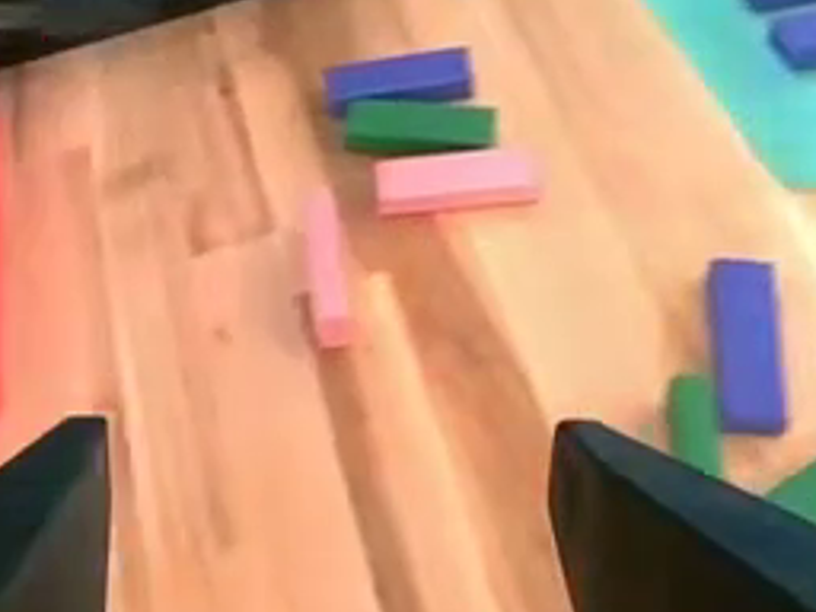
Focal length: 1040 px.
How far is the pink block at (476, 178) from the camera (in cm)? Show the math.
True size ~ 7.5 cm
Opposite edges: (379, 189), (537, 172)
Apparent size = sqrt((537 - 379)**2 + (189 - 172)**2) = 159 px
Distance = focal length * true size / apparent size = 1040 * 7.5 / 159 = 49.1 cm
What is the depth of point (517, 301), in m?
0.465
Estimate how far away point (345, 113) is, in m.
0.539
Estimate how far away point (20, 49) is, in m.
0.625
